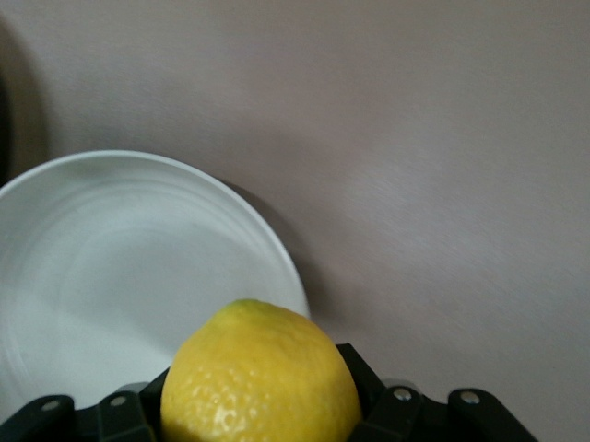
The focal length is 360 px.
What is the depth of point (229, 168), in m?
0.197
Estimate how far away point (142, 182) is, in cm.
18.8
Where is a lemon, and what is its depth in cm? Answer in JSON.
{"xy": [260, 376], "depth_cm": 9.3}
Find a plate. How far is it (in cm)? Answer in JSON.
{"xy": [111, 268], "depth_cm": 20.1}
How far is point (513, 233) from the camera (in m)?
0.197
